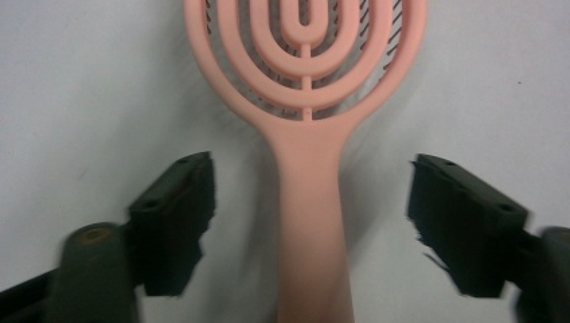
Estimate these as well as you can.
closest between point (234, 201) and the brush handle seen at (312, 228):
The brush handle seen at (312, 228).
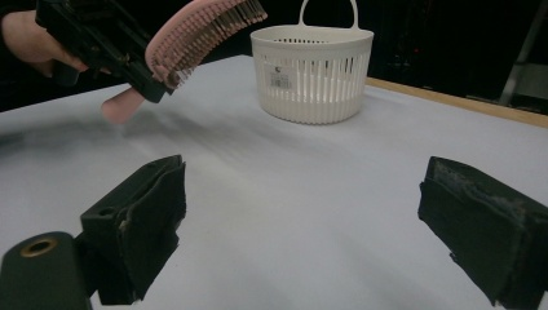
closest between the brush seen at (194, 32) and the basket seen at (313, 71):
The brush.
